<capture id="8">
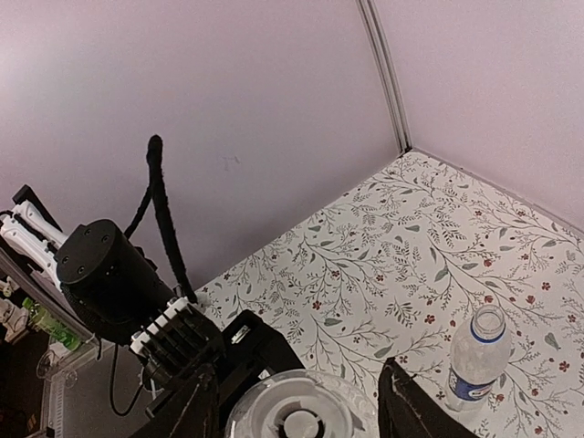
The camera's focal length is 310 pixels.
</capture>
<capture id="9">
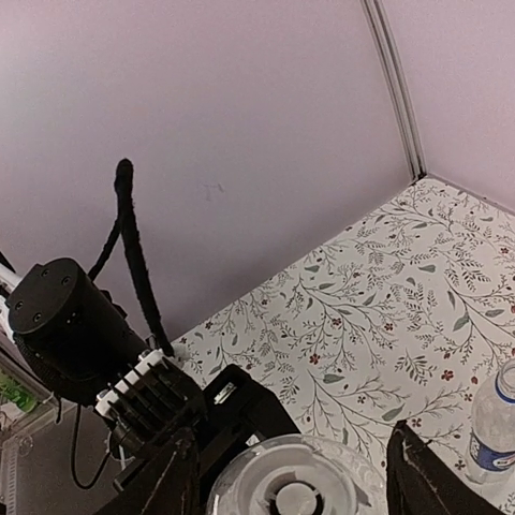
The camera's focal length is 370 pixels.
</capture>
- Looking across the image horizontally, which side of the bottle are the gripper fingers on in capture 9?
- Left
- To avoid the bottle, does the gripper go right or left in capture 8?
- Left
